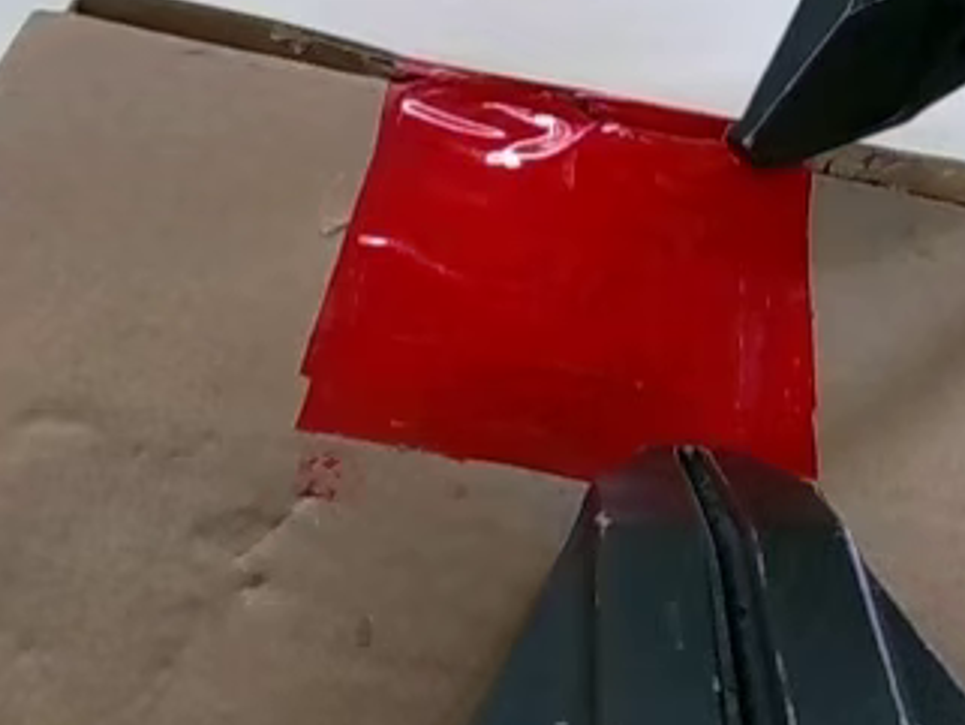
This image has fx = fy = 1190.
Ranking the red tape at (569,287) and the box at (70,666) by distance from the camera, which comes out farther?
Farther: the red tape
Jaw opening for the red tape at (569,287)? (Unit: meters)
Close to 0.046 m.
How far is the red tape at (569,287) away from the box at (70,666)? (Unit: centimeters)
Close to 5.5 cm.
